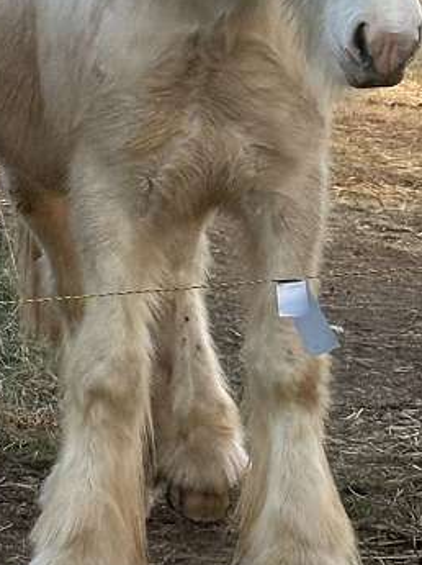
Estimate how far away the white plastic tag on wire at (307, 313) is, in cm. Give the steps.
Opposite edges: (282, 281), (329, 354)
Physical span: about 20.2 cm
Apparent span = sqrt((329 - 282)^2 + (354 - 281)^2) = 87 px
Focal length: about 1640 px
Depth = focal length * physical span / apparent span = 1640 * 20.2 / 87 = 380.8 cm
